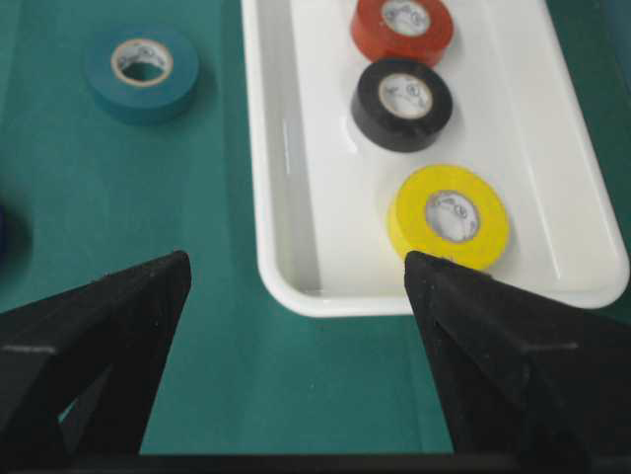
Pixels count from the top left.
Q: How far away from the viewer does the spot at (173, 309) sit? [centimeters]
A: 14.3 cm
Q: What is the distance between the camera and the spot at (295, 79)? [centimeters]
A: 43.5 cm
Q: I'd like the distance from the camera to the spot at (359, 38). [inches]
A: 17.7 in
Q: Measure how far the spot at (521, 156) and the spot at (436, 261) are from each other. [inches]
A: 13.2 in
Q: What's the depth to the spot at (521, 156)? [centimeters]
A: 44.7 cm
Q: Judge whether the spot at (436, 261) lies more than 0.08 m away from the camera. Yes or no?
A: Yes
